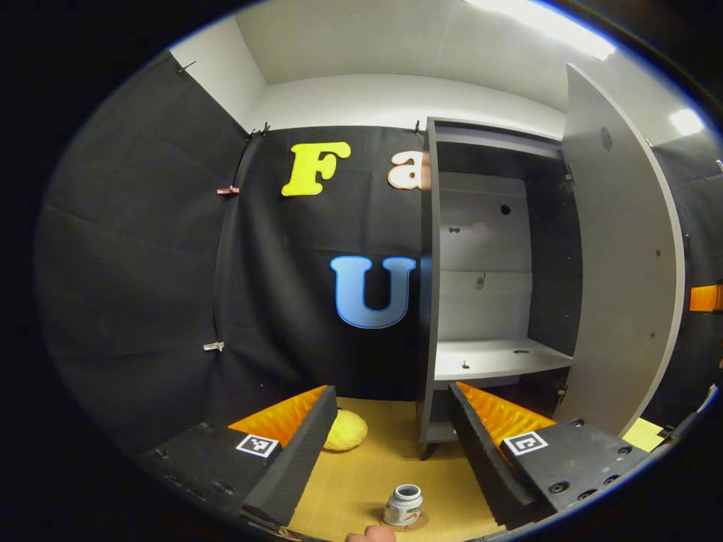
The distance from the camera to the point at (196, 301) is 0.758 m.
From the camera's viewpoint, the farther of the dark cabinet near (492, 286) and the bare white shelf near (492, 358) is the dark cabinet.
Looking through the camera, the point at (459, 337) is about 0.677 m away.
Seen from the camera, the point at (297, 412) lies at a depth of 0.107 m.
In this image, the depth of the point at (230, 193) is roughly 0.920 m.
The camera is separated from the point at (206, 245) by 0.819 m.
The point at (517, 399) sits 0.521 m from the camera.
